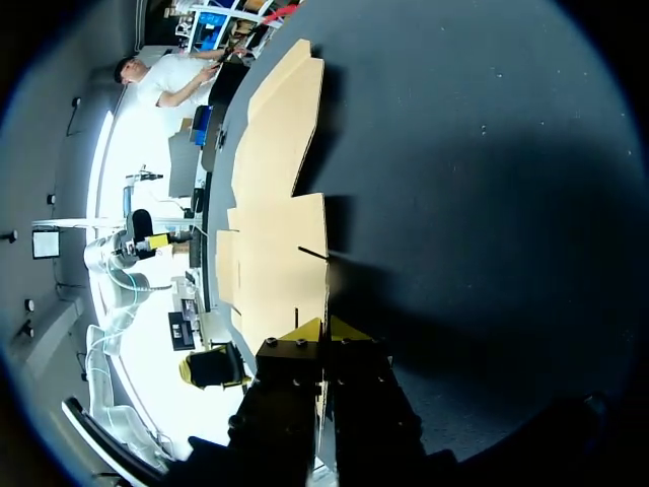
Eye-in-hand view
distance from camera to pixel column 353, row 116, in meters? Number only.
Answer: 0.117
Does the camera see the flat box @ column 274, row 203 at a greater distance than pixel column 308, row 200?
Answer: Yes.
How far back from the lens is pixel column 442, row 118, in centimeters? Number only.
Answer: 7.2
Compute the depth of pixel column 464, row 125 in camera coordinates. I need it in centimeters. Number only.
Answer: 6.5
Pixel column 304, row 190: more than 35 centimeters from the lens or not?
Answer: No.
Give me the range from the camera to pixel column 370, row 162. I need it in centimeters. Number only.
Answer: 10.8
